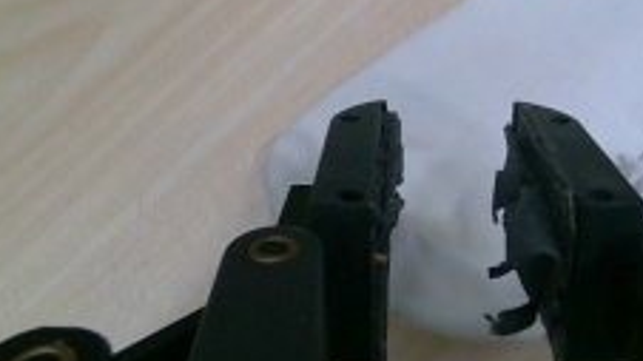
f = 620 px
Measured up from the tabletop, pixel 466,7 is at 0 inches.
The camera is 5 inches above the tabletop.
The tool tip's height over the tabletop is 1 inch.
